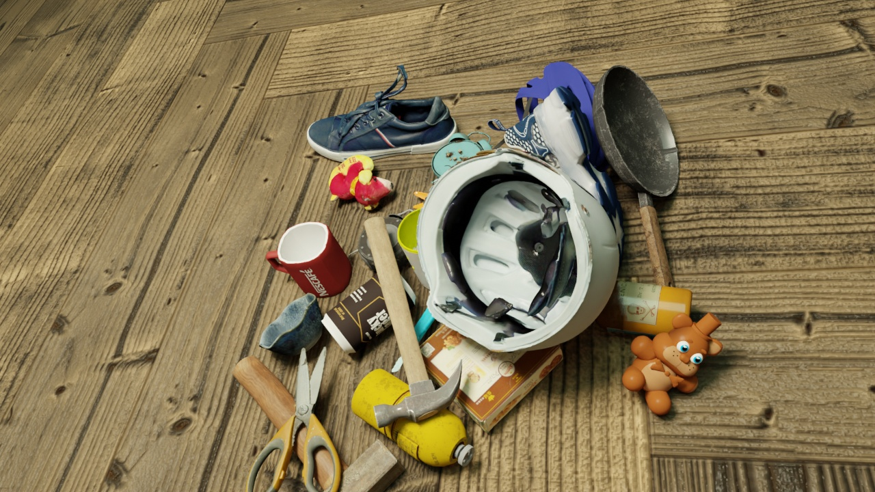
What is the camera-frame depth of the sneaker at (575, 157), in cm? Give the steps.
Opposite edges: (489, 121), (622, 250)
Actual size across the line of sight ≈ 25.8 cm
Apparent size = √((622 - 489)² + (250 - 121)²) = 185 px
Focal length ≈ 630 px
Distance = focal length × actual size / apparent size = 630 × 25.8 / 185 = 87.9 cm
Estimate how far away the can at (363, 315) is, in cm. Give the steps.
Opposite edges: (333, 338), (405, 280)
Actual size across the line of sight ≈ 13.5 cm
Apparent size = √((405 - 333)² + (338 - 280)²) = 92 px
Distance = focal length × actual size / apparent size = 630 × 13.5 / 92 = 92.4 cm
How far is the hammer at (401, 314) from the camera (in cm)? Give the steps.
Opposite edges: (377, 216), (387, 426)
Actual size across the line of sight ≈ 28.5 cm
Apparent size = √((387 - 377)² + (426 - 216)²) = 210 px
Distance = focal length × actual size / apparent size = 630 × 28.5 / 210 = 85.5 cm
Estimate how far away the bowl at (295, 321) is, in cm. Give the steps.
Opposite edges: (314, 296), (264, 348)
Actual size across the line of sight ≈ 10.8 cm
Apparent size = √((314 - 264)² + (348 - 296)²) = 72 px
Distance = focal length × actual size / apparent size = 630 × 10.8 / 72 = 94.5 cm
